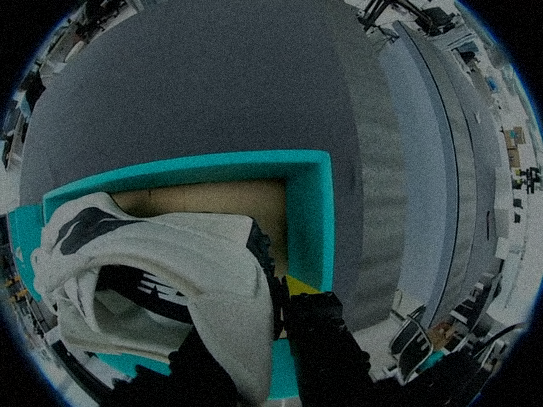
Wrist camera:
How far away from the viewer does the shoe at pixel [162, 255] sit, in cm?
~6.5 cm

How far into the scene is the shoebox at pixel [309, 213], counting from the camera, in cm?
~15.1 cm

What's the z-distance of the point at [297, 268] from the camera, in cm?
~20.4 cm

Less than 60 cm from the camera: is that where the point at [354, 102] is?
yes

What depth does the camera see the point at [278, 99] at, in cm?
~24.6 cm

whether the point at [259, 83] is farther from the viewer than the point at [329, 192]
yes

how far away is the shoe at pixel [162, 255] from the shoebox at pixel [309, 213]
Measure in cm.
~11.8 cm

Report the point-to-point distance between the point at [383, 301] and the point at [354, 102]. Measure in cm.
~41.3 cm

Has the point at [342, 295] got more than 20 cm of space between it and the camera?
yes

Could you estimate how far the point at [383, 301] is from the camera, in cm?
~29.7 cm

